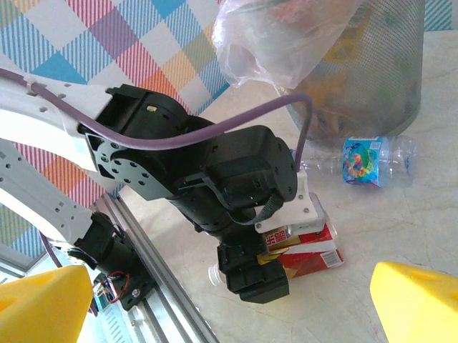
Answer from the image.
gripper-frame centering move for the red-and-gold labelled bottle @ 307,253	9.6 cm right and 16.4 cm down
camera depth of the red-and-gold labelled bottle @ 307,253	33.7 cm
